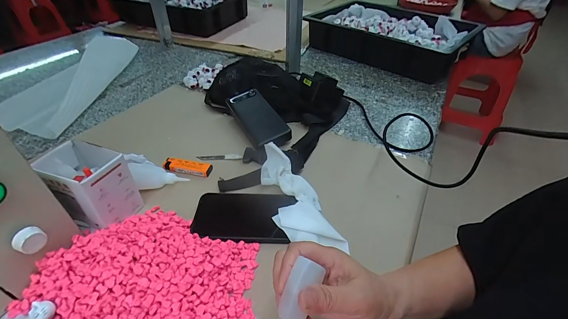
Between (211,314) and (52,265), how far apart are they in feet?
0.628

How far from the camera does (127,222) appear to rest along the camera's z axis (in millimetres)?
364

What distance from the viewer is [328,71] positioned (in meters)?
0.826

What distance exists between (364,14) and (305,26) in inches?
8.77

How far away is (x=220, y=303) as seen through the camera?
0.307 meters

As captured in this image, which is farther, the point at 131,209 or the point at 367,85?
the point at 367,85

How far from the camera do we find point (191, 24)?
3.384 feet

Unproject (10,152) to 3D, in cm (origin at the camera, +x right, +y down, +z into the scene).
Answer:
(-26.0, -0.7, 27.2)

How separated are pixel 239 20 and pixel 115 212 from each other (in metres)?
0.960

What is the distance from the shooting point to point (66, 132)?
0.567m

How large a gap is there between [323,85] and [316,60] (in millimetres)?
335

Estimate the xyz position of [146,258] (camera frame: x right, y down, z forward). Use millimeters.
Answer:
(-153, 110, 318)

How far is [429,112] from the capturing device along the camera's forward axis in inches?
25.33

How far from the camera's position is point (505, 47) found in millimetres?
1530

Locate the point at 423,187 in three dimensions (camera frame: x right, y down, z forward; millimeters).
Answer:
(211, 43, 432)

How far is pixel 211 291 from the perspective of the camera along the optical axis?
314mm

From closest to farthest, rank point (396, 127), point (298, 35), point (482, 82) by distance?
point (396, 127)
point (298, 35)
point (482, 82)

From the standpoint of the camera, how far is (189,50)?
91.4 cm

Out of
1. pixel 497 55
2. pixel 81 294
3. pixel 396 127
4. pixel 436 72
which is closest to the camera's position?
pixel 81 294

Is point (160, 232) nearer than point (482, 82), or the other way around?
point (160, 232)

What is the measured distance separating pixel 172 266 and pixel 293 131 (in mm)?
341

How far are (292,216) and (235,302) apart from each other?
0.424 feet

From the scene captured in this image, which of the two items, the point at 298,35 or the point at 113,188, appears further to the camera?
the point at 298,35
